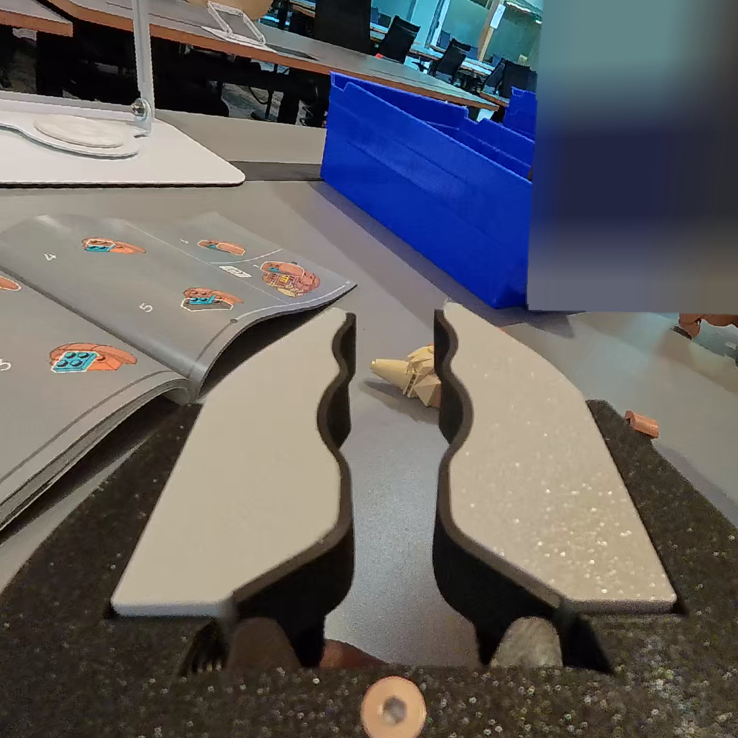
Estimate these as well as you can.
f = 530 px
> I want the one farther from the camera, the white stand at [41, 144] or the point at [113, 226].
the white stand at [41, 144]
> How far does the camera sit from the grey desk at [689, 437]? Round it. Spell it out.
fourteen inches
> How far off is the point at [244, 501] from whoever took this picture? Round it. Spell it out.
three inches
